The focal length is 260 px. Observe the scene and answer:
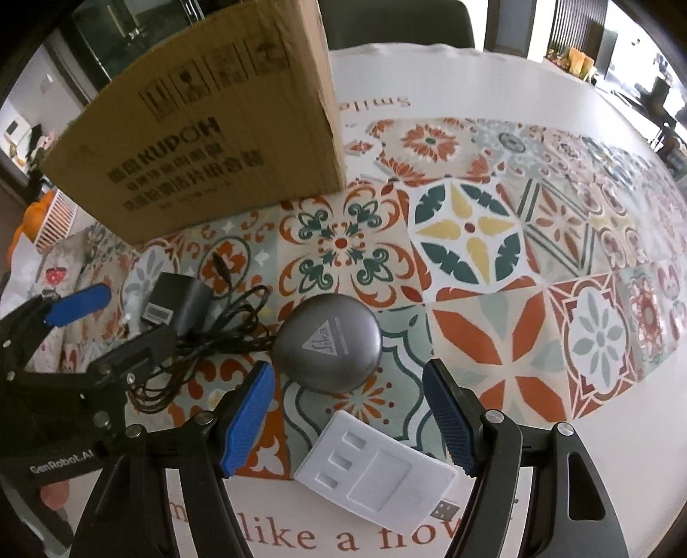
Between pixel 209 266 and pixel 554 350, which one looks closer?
pixel 554 350

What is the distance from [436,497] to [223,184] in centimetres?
23.8

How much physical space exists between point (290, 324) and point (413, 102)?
10.66 inches

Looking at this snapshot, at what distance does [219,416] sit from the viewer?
76mm

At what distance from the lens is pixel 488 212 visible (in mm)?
172

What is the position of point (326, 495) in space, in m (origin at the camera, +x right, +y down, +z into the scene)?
(-0.011, 0.106, 0.111)

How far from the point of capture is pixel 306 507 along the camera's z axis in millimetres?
122

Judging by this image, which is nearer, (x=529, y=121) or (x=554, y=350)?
(x=554, y=350)

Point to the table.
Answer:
[558, 107]

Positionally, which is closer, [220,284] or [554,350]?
[554,350]

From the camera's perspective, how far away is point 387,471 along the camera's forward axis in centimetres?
11.2

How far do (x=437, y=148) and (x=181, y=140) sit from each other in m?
0.203

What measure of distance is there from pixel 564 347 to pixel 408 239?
0.134 metres

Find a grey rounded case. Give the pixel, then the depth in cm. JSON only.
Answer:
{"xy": [329, 344], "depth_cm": 12.8}

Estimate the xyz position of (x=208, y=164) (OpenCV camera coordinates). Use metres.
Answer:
(-0.092, -0.087, 0.142)

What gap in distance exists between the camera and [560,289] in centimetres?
14.5

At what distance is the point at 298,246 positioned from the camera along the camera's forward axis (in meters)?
0.182

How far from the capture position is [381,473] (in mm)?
112

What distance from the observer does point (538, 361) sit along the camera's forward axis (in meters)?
0.133
